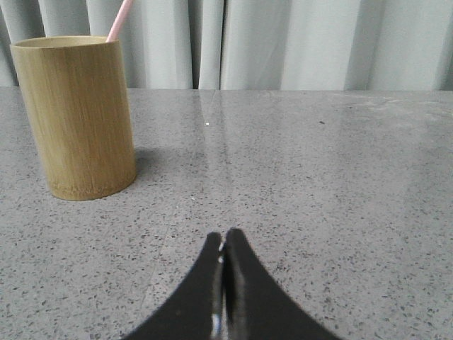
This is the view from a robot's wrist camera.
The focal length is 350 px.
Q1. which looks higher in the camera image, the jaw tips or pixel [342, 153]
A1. pixel [342, 153]

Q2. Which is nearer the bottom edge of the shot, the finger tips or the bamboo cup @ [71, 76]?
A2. the finger tips

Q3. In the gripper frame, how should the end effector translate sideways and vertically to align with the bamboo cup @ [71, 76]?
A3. 0.116 metres left; 0.039 metres up

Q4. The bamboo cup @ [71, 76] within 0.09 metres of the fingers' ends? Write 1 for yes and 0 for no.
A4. 0

